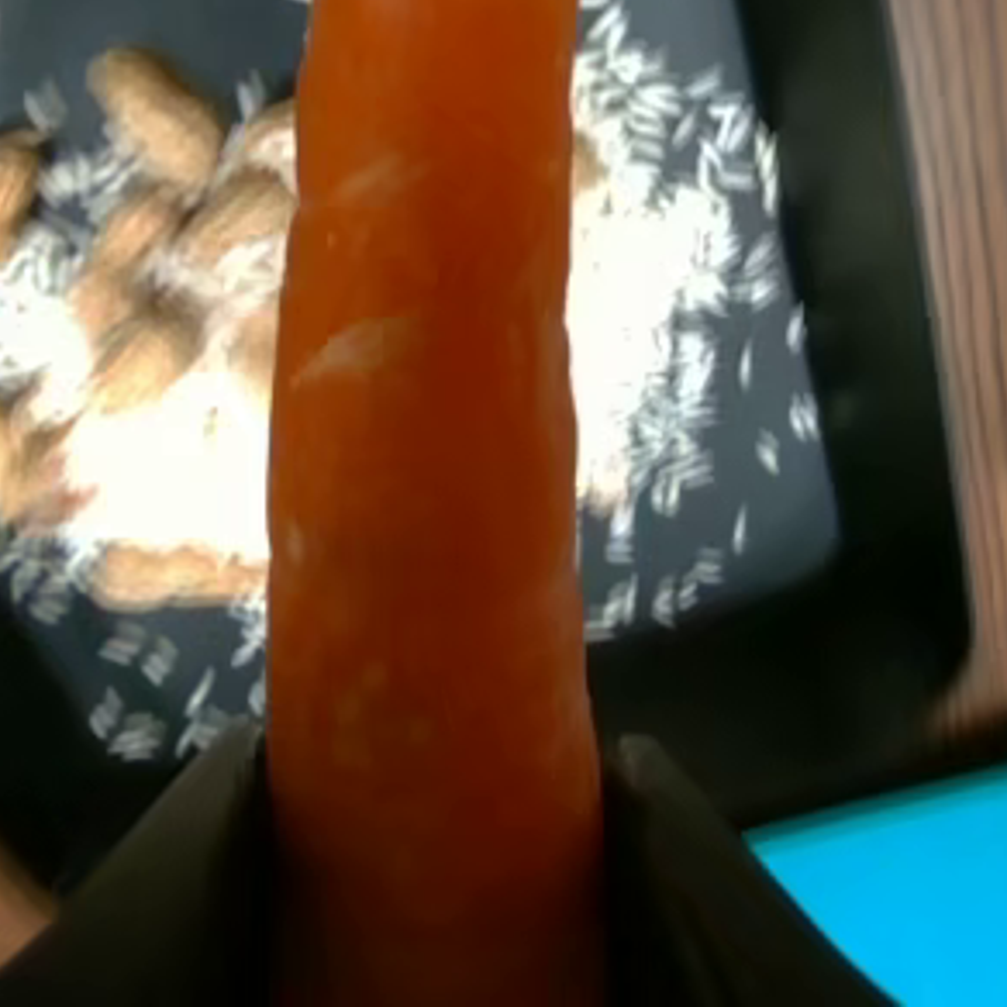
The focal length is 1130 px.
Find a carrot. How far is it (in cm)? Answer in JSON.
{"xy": [432, 746], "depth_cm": 7.4}
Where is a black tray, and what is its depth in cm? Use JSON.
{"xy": [794, 677], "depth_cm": 22.6}
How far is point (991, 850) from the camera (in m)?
0.283
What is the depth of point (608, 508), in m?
0.225
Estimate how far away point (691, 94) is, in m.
0.185
